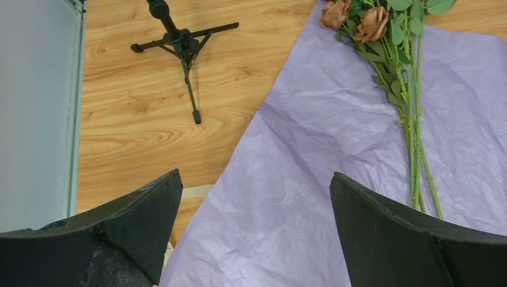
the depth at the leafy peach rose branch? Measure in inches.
13.9 inches
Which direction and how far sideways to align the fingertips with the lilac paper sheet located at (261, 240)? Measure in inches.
0.2 inches right
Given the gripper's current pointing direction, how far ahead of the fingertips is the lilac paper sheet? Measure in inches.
1.0 inches
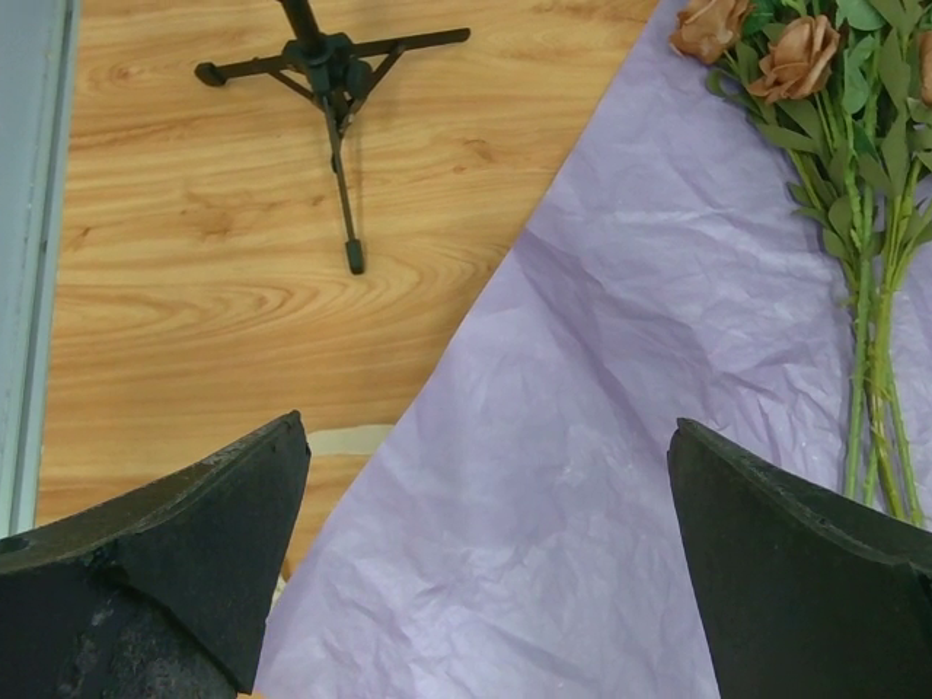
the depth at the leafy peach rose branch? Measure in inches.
14.2 inches
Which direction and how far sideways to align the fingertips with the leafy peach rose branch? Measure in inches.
8.4 inches right
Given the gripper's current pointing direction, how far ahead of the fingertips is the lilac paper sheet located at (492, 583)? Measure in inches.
1.0 inches
